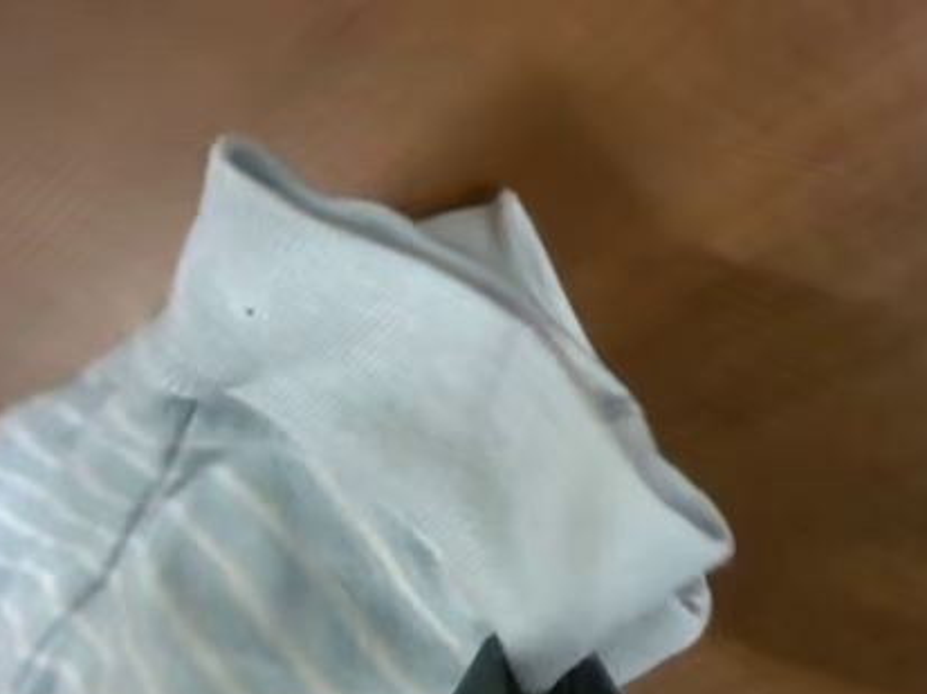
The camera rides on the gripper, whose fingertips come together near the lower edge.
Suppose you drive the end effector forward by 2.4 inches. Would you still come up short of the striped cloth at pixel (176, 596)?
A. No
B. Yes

A.

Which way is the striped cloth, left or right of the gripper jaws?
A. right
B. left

B.

